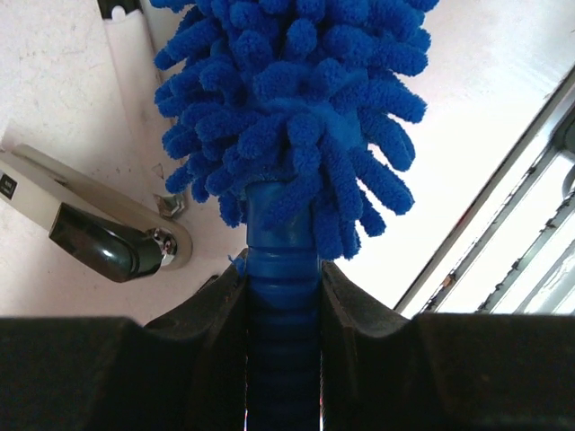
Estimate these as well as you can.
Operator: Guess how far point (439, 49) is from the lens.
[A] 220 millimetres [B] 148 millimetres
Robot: A
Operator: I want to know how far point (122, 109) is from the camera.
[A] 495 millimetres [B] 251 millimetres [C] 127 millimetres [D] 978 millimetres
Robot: B
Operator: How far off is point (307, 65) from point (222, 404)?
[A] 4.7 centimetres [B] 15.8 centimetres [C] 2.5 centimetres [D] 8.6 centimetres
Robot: D
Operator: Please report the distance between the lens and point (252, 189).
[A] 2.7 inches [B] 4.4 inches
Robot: B
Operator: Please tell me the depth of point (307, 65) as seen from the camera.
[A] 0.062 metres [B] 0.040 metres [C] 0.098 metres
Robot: C
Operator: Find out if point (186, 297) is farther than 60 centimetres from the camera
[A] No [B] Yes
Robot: A
